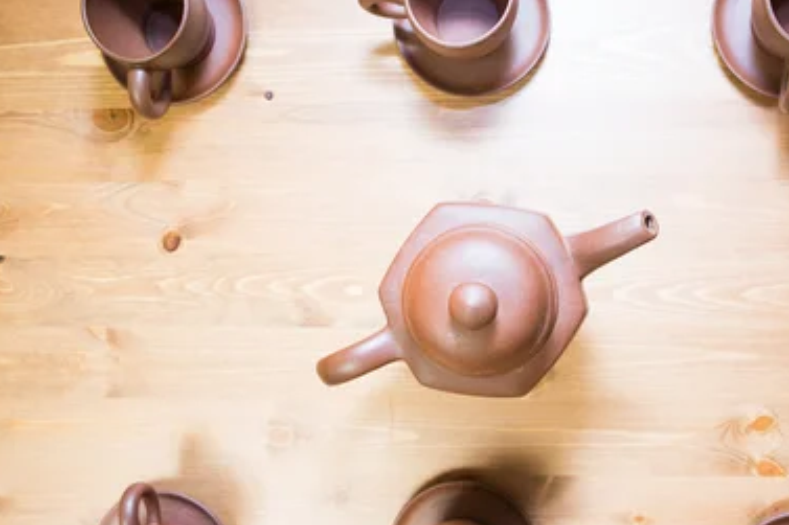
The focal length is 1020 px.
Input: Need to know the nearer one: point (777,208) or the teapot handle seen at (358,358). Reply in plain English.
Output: That would be the teapot handle seen at (358,358).
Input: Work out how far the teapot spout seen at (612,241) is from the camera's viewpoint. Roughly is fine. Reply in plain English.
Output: The depth is 18 in.
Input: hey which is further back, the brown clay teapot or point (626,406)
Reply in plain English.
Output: That would be point (626,406).
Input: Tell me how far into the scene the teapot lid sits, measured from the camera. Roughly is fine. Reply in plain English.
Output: About 17 in from the camera.
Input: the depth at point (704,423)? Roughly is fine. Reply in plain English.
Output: It's about 23 in away.
